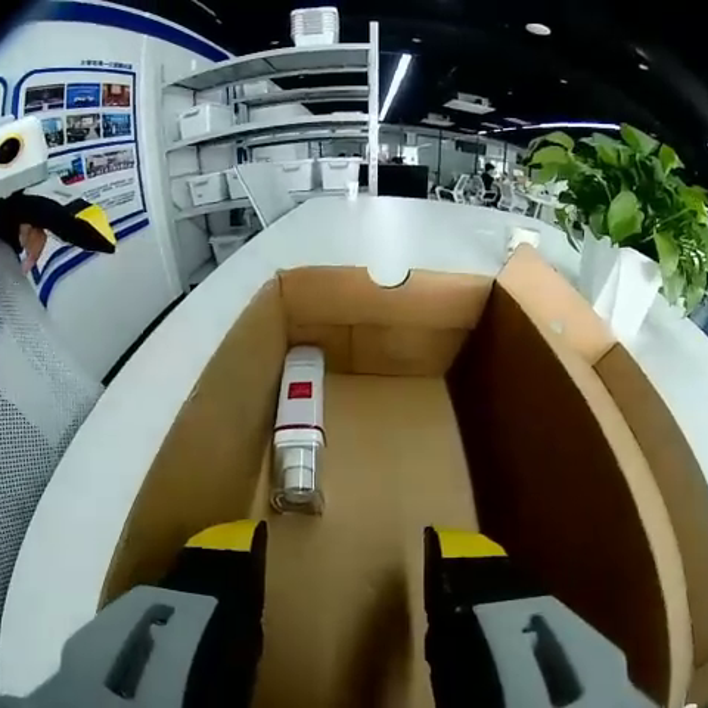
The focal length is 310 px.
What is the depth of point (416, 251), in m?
0.53
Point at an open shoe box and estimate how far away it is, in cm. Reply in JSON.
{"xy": [531, 421], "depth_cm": 13.7}
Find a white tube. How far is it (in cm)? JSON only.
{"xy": [297, 447], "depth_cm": 16.1}
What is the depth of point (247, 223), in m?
2.41
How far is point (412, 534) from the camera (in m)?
0.15
